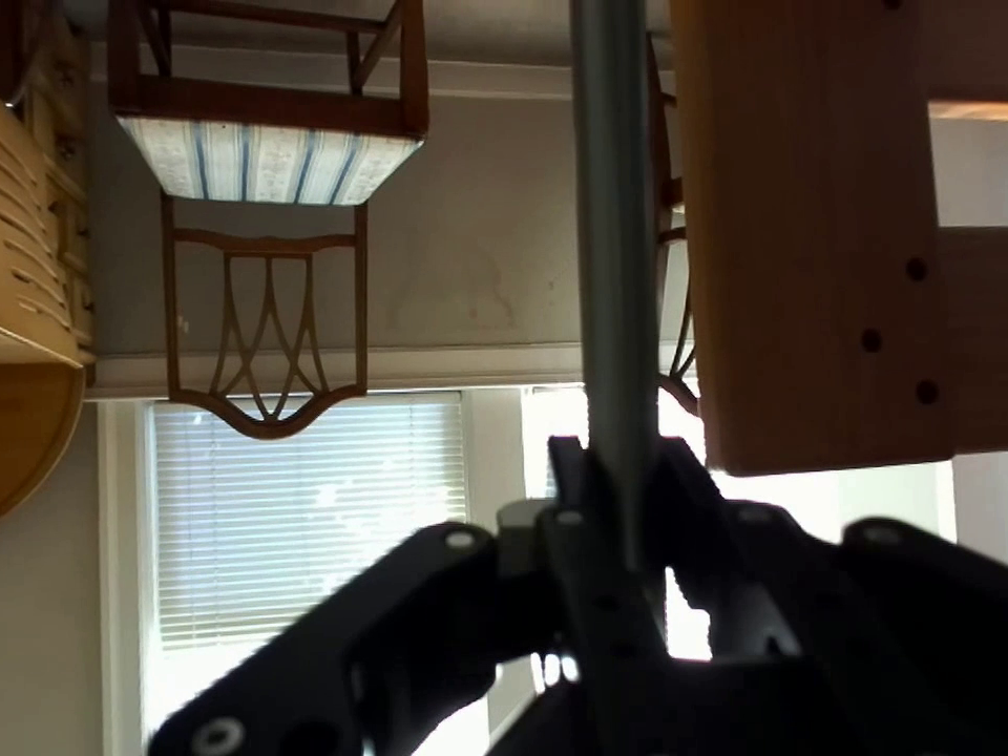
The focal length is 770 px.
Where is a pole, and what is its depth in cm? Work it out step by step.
Location: (615, 195)
Endpoints: (580, 286), (654, 284)
Size in the image = √((654 − 580)² + (286 − 284)²) = 74 px
True size ≈ 1.4 cm
Depth = focal length × true size / size in the image = 770 × 1.4 / 74 = 14.6 cm
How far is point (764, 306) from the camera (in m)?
0.377
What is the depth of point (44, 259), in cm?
110.2
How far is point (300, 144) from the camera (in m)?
1.219
